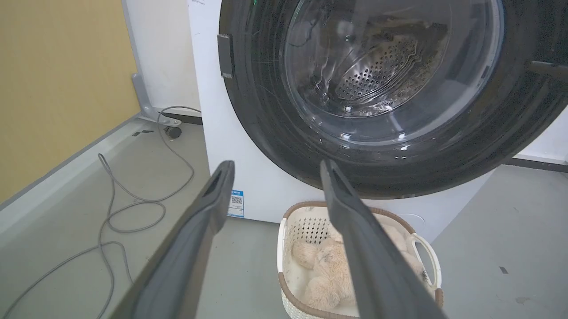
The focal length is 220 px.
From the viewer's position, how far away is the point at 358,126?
451 mm

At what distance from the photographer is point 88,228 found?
23.48 inches

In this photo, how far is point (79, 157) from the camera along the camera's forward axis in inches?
29.93

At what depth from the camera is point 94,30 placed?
2.317 ft

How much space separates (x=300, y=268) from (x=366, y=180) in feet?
0.94

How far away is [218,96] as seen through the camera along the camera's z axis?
406 millimetres

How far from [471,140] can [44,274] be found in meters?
0.96

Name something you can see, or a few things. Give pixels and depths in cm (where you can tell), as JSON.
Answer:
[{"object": "door", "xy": [266, 132], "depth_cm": 40.7}, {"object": "perforated steel drum", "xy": [377, 71]}]

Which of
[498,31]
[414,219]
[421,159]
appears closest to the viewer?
[498,31]

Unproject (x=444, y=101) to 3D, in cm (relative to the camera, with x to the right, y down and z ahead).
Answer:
(29.0, -9.5, 38.2)

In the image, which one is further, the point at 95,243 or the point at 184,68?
the point at 184,68

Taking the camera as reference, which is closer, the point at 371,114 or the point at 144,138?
the point at 371,114

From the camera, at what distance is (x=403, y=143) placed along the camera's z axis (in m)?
0.42

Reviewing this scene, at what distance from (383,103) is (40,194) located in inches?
39.54

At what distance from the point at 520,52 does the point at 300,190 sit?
0.45 meters

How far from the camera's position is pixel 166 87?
3.273ft

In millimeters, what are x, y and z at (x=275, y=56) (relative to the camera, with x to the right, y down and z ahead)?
(-12, -162, 359)

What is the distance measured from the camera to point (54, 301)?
44.4cm
